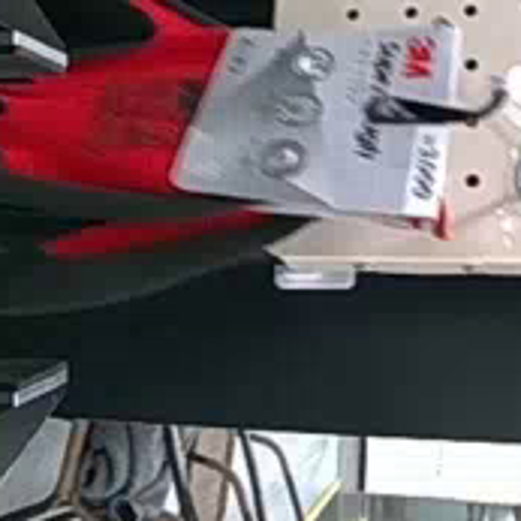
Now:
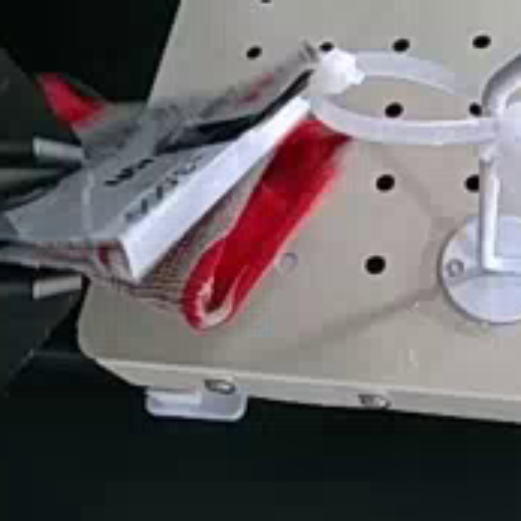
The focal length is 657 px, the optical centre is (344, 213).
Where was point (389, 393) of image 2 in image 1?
[485, 263]
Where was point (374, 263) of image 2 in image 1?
[472, 179]
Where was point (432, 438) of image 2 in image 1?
[493, 289]
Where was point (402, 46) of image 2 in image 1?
[470, 11]
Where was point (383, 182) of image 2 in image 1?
hidden
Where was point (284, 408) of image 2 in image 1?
[384, 277]
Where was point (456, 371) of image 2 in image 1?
out of view
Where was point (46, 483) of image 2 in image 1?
[208, 343]
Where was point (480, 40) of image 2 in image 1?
out of view
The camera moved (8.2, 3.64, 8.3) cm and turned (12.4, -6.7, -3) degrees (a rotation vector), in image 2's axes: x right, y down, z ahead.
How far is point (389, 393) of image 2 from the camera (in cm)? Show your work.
Match in image 1: (485, 263)
Lens distortion: small
Without the rotation = (485, 263) rotated by (-12.4, 6.7, 3) degrees = (569, 425)
Shift in x = 569 − 389 = 180 px
Pixels from centre = 569 − 344 = 225 px
Depth = (focal length × move right − pixels from centre × move ahead) / shift = (657 × 8.2 − 225 × 8.3) / 180 = (5387.4 − 1867.5) / 180 = 3519.9 / 180 = 19.6 cm
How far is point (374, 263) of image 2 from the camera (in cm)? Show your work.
Match in image 1: (472, 179)
Lens distortion: small
Without the rotation = (472, 179) rotated by (-12.4, 6.7, 3) degrees = (554, 333)
Shift in x = 554 − 374 = 180 px
Pixels from centre = 554 − 344 = 210 px
Depth = (focal length × move right − pixels from centre × move ahead) / shift = (657 × 8.2 − 210 × 8.3) / 180 = (5387.4 − 1743) / 180 = 3644.4 / 180 = 20.2 cm
